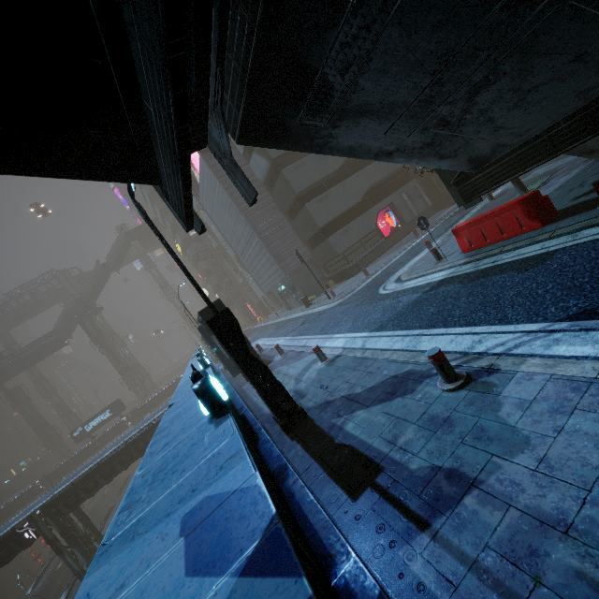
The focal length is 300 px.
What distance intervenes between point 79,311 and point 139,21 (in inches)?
2427

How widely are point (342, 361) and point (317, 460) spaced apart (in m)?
3.64

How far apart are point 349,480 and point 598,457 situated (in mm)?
2722

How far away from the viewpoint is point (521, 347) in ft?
14.4

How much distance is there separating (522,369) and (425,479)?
77.3 inches

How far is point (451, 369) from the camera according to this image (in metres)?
4.52

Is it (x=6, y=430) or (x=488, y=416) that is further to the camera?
(x=6, y=430)

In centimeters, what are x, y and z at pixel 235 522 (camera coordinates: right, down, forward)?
(-29, 103, 138)

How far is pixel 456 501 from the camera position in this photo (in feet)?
9.83

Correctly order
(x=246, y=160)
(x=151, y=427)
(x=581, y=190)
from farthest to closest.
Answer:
(x=246, y=160)
(x=151, y=427)
(x=581, y=190)

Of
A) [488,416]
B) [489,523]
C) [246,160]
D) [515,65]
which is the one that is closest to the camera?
[489,523]

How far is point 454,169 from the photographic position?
7203 mm

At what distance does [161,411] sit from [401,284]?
2143 centimetres

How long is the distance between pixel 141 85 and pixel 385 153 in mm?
4757

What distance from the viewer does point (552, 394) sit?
11.1 feet

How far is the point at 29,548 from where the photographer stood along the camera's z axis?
36406 millimetres

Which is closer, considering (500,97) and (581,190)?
(500,97)

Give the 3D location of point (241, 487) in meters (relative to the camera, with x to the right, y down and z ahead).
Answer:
(-0.31, 1.02, 1.62)

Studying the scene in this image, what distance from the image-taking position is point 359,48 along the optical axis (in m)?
3.86

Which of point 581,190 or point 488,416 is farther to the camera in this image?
point 581,190

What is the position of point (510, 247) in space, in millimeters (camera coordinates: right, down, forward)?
(5682, -1398, 8062)

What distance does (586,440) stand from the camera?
2.75m

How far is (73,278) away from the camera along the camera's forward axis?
66.4 metres
